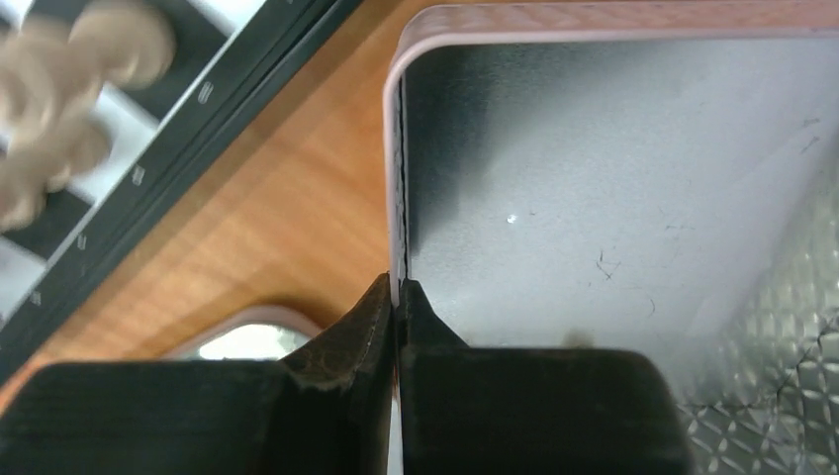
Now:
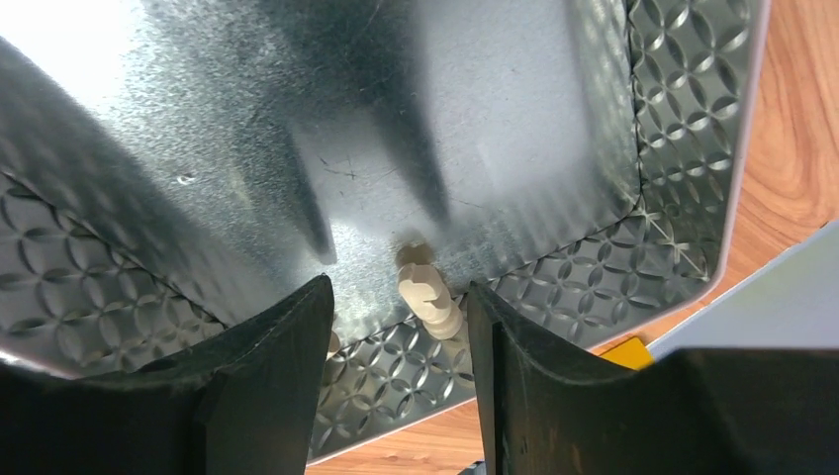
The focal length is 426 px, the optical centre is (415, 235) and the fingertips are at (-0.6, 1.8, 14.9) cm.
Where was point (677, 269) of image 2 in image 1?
[804, 471]
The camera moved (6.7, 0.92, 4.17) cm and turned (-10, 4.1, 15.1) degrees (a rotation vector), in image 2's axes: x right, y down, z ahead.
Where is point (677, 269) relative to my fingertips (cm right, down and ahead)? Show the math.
Match in image 1: (804, 471)
Lens distortion: small
Without the rotation = (804, 471) rotated by (10, -4.1, -15.1) degrees = (765, 281)
Parallax in x = 765 - 677 = 88 px
Pixels from centre = 765 - 415 = 350 px
Depth = (focal length · move right - pixels from centre · move ahead) / parallax = (426 · 6.7 - 350 · 4.17) / 88 = (2854.2 - 1459.5) / 88 = 1394.7 / 88 = 15.8 cm
Right of the camera = (x - centre x) · depth / focal length = (677 - 415) · 15.8 / 426 = 9.7 cm
Down from the camera = (y - centre y) · depth / focal length = (269 - 235) · 15.8 / 426 = 1.3 cm
From the fingertips = (right, down, depth) - fingertips = (9.7, 1.3, 15.8) - (-0.6, 1.8, 14.9) = (10.3, -0.5, 0.9) cm
Between the fingers? no
